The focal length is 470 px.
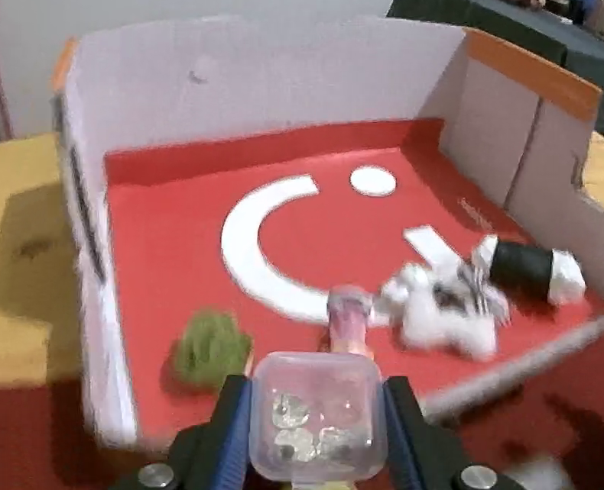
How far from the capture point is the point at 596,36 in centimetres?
106.0

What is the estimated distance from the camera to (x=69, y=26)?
102.6cm

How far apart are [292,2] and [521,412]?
1.274m

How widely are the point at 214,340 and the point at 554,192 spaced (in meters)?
0.233

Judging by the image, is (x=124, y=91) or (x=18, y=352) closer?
(x=18, y=352)

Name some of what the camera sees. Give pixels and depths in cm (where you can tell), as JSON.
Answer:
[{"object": "small clear plastic box", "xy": [319, 421]}, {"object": "cardboard tray", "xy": [255, 78], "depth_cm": 29.0}]

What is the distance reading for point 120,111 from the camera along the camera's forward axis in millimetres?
266

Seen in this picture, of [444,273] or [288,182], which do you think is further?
[288,182]

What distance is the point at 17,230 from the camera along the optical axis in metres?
0.269

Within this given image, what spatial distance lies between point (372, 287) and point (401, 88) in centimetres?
16.7

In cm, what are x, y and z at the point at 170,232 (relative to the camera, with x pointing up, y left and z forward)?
(0.8, 7.7, 26.8)

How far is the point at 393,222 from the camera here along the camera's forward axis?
29.5 cm

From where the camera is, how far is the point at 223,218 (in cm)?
28.2

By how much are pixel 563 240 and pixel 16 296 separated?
33.5cm

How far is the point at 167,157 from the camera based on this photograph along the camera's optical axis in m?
0.295

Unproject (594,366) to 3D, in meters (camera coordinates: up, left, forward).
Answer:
(-0.066, -0.161, 0.216)

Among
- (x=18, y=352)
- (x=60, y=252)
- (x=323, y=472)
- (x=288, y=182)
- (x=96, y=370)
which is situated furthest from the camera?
(x=288, y=182)

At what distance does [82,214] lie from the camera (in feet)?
0.636
